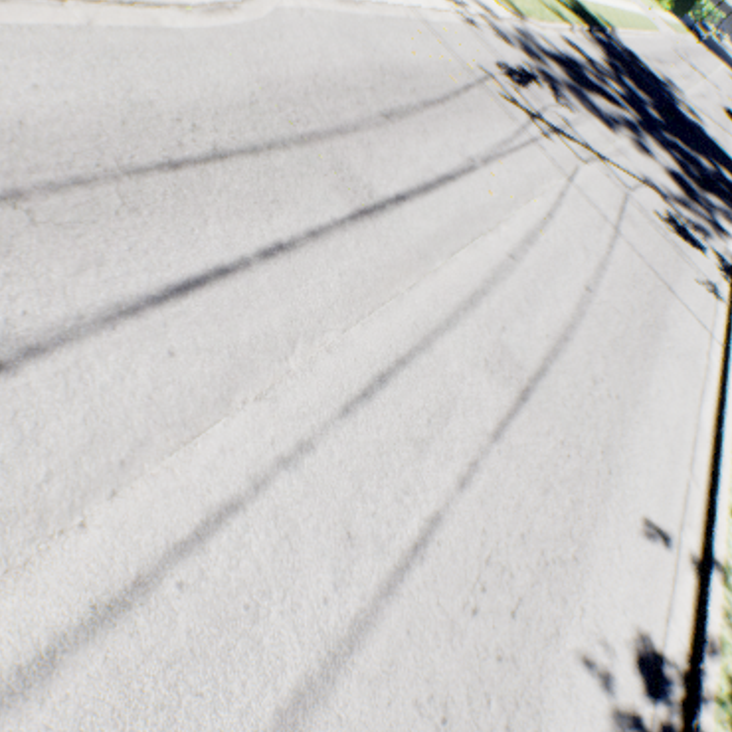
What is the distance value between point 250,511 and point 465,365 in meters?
3.24

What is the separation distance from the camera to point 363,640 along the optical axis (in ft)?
14.1

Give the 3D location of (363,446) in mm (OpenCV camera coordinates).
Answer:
(-43, 617, 5198)

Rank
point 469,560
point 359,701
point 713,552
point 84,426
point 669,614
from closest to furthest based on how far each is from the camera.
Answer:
point 84,426 → point 359,701 → point 469,560 → point 669,614 → point 713,552

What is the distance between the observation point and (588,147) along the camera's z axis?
14.8 metres

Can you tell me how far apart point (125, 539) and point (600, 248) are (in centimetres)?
997

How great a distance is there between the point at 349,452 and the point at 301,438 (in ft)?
1.45

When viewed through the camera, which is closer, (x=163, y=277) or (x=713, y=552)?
(x=163, y=277)

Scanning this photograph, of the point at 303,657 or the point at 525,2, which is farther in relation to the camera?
the point at 525,2

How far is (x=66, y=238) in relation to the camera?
4.39 m

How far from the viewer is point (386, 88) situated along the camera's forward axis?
9.45m

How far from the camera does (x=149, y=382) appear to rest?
13.9 ft

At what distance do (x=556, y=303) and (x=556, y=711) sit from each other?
5318 millimetres

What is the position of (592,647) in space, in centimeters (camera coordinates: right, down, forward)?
(185, 230, 570)

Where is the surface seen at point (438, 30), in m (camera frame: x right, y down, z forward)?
(1.50, -7.08, 12.78)

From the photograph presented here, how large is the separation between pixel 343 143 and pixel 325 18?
128 inches

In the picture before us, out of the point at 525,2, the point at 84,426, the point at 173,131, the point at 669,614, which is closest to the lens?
the point at 84,426

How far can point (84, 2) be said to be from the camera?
19.6 ft

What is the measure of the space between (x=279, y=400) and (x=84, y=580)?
1.92 metres

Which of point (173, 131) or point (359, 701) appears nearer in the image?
point (359, 701)

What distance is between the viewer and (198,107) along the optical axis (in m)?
6.23

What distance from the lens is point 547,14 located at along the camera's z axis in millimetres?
21285

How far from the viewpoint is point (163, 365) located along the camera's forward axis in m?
4.38
